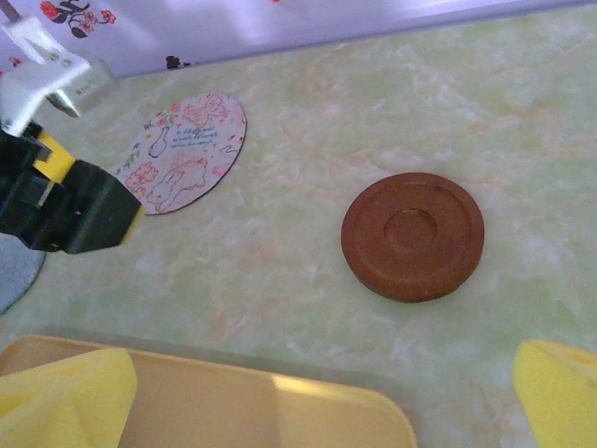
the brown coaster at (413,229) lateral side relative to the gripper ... right
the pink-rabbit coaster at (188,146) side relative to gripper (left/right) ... left
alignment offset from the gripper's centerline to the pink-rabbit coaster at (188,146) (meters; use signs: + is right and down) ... -0.15, 0.05
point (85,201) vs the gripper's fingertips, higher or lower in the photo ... higher
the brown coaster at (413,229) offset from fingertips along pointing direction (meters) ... 0.20
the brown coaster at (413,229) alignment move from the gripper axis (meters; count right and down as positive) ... 0.07, 0.07
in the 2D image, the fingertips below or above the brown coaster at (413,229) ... below
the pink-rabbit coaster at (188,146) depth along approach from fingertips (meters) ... 0.37
